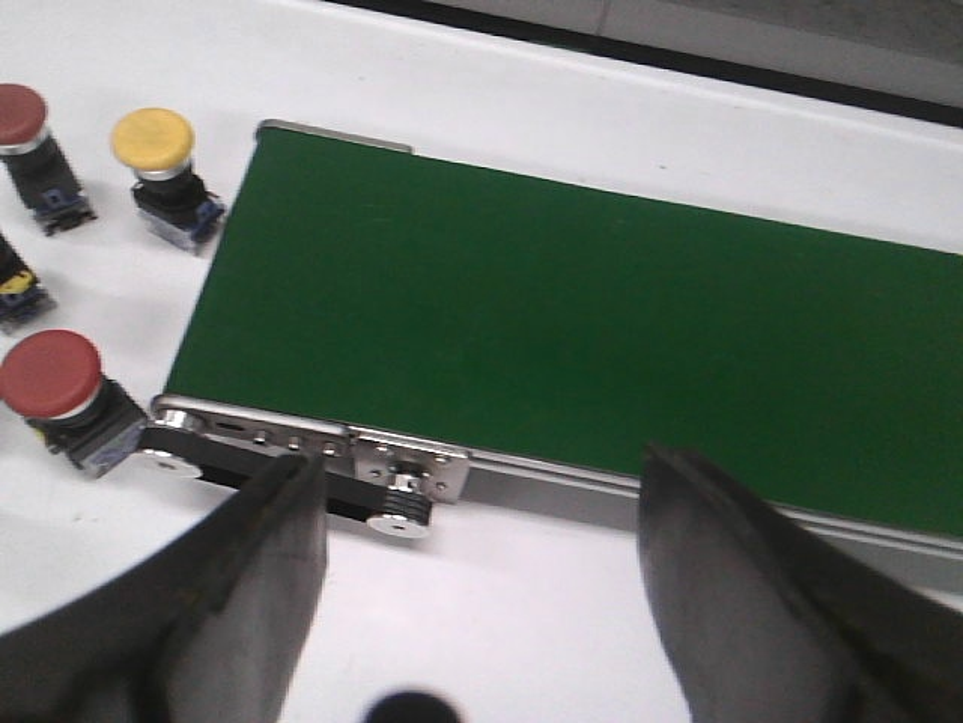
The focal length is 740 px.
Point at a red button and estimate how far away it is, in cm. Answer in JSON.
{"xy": [51, 369], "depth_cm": 29.3}
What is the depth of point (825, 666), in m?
0.070
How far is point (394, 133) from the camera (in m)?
0.470
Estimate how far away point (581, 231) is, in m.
0.362
